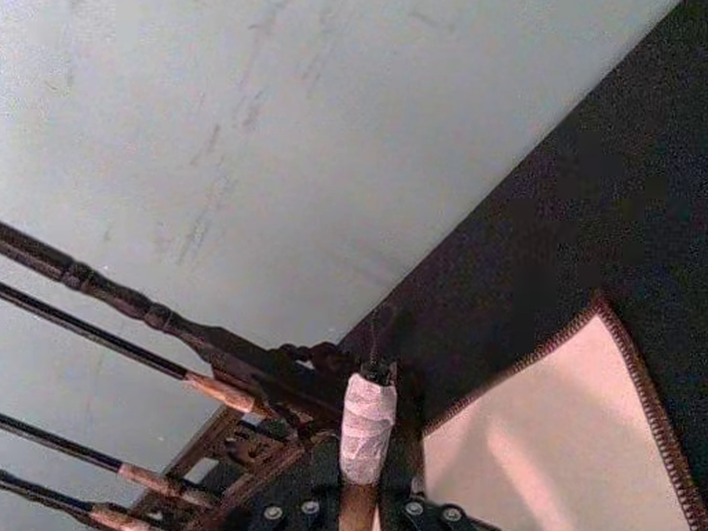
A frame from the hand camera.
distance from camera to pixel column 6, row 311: 50.4 cm
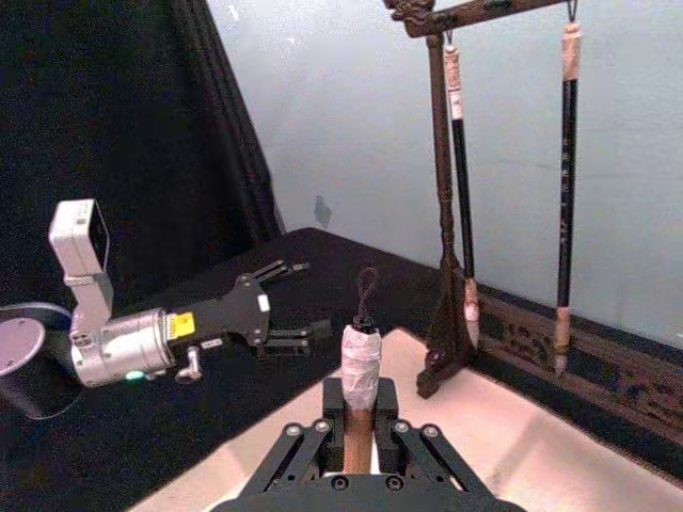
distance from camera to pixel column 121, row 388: 56.8 cm
